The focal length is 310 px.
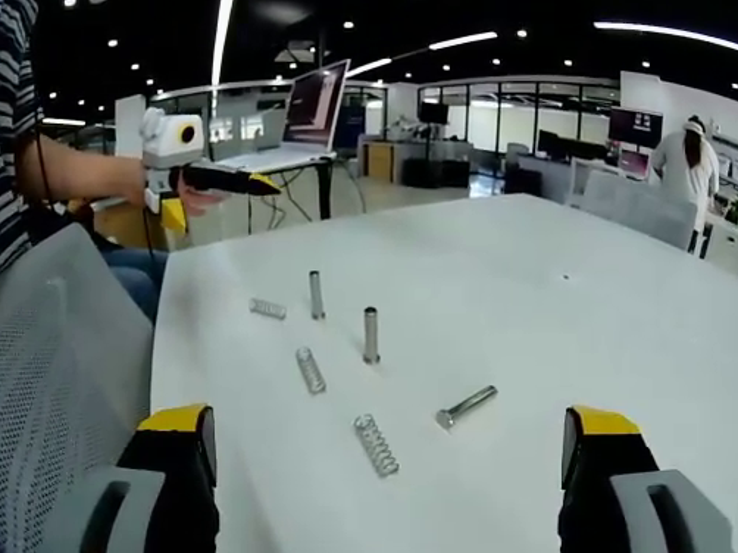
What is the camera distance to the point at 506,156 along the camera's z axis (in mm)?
4572

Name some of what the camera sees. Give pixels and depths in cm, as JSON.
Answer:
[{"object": "lit laptop screen", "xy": [313, 103], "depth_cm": 73.9}]

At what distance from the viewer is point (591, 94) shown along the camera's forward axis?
11.432 ft

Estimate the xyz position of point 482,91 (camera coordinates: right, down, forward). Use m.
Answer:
(2.052, -3.378, 4.685)

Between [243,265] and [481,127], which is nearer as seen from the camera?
[243,265]

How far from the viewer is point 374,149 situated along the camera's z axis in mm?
5012

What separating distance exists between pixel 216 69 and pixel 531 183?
5523 mm

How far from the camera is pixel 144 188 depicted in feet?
1.00

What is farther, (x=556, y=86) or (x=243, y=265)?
(x=556, y=86)

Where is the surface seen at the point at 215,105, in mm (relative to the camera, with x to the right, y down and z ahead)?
(-2744, -3018, 4415)

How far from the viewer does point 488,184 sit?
4.74 m

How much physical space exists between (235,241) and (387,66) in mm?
5673

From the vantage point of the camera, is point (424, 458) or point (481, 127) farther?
point (481, 127)

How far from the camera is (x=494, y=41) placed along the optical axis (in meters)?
3.69

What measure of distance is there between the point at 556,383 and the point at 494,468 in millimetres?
119

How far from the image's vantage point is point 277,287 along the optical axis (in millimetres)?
435

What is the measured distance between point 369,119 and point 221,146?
9.043 ft

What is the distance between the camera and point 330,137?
2.201 feet
